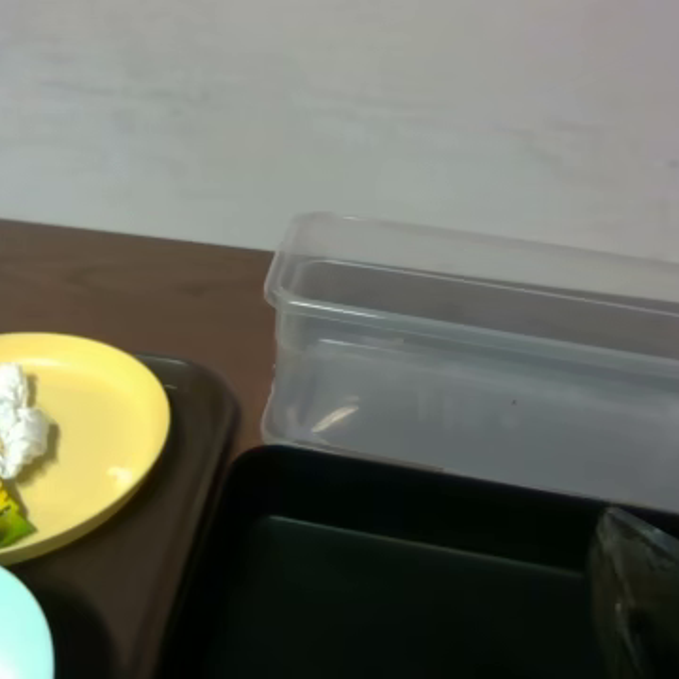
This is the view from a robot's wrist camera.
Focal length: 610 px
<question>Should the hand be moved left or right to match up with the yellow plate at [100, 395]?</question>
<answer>left</answer>
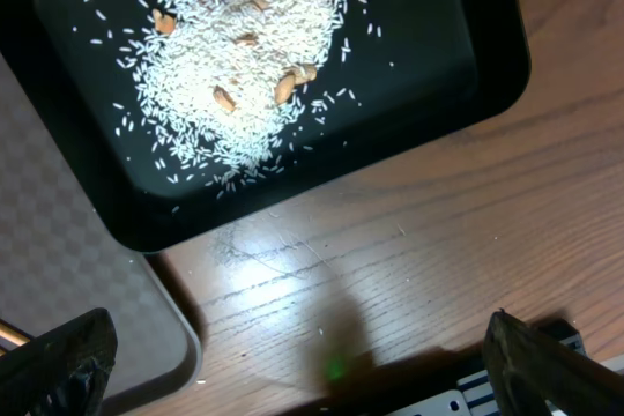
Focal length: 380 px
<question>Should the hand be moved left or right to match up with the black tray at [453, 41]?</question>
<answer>right</answer>
